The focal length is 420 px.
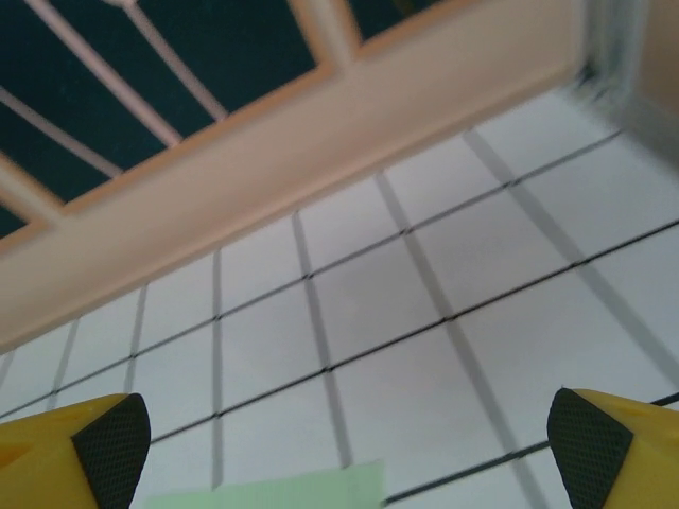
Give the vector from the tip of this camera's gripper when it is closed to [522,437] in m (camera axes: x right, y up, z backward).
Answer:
(0.106, -0.071, -0.153)

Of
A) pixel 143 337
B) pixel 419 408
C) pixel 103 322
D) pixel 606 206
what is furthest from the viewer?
pixel 103 322

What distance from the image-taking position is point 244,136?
0.428 metres

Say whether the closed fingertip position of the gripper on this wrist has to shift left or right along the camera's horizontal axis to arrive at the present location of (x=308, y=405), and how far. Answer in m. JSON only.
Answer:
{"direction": "left", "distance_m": 0.025}

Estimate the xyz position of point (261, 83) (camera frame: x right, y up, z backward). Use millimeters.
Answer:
(-74, 168, -400)

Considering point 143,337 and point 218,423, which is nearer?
point 218,423

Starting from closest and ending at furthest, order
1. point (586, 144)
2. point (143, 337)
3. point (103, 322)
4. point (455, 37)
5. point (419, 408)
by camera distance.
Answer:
point (419, 408)
point (586, 144)
point (455, 37)
point (143, 337)
point (103, 322)

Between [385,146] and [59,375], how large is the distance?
434 mm

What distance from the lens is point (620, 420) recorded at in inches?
2.84

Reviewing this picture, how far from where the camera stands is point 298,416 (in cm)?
31.1

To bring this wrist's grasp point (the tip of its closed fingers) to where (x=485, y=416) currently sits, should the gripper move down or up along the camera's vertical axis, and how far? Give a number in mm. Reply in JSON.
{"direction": "down", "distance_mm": 64}

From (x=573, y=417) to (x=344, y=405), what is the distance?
0.771ft

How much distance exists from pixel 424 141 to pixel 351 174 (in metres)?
0.086

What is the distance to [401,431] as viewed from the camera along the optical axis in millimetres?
276

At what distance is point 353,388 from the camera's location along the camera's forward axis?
30.7cm

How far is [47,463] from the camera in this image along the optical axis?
0.211 feet

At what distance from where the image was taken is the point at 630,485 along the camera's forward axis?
0.068m

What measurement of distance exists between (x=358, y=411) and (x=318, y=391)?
0.037m

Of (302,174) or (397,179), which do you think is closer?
(397,179)

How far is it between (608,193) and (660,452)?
1.040 feet

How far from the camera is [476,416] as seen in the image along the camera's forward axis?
26.3 cm

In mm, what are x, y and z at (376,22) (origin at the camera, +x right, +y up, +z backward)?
(34, 218, -384)

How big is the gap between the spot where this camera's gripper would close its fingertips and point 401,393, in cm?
21.0

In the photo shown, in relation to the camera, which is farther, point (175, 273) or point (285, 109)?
point (175, 273)

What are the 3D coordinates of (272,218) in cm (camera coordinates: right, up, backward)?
(-7.5, 4.5, -47.2)

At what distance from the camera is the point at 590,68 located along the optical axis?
1.405ft

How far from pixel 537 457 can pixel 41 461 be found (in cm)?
24.9
